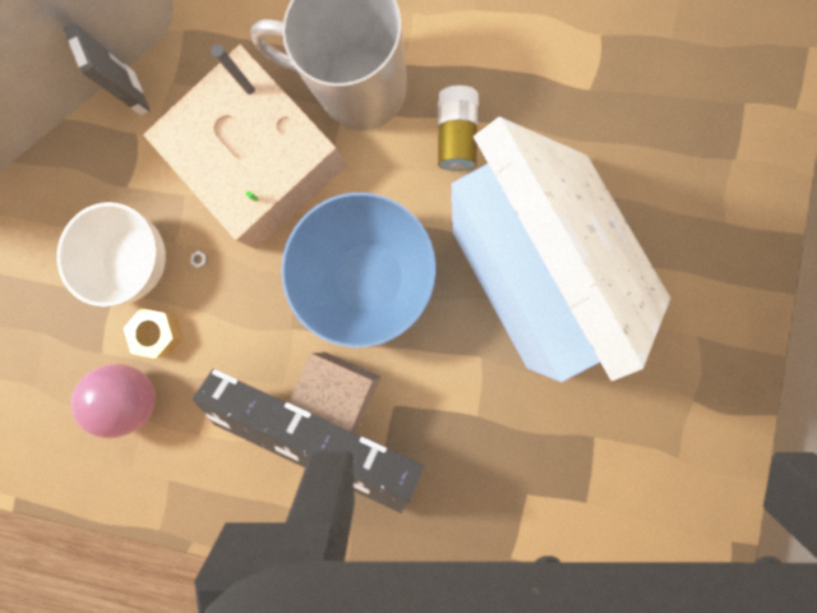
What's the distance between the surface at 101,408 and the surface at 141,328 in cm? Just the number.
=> 7.9
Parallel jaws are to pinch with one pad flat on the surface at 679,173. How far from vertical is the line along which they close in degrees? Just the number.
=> 0
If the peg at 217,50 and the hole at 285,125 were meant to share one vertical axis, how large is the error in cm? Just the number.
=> 4.3
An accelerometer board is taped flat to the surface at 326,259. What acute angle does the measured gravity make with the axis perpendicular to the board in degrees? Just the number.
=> 44
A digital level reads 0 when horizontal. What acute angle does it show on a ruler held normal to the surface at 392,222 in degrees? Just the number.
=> 33
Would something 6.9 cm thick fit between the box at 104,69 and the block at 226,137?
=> No
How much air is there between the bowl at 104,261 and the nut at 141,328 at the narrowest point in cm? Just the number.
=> 0.9
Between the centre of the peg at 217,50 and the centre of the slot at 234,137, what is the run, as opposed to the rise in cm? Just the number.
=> 4.1
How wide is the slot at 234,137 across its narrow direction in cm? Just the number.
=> 2.2
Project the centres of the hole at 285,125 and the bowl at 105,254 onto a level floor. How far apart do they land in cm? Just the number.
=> 18.4
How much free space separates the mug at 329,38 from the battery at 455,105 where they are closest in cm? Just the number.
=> 3.0
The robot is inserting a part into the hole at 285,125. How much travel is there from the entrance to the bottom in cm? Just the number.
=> 0.4
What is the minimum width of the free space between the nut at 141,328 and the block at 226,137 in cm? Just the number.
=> 9.3
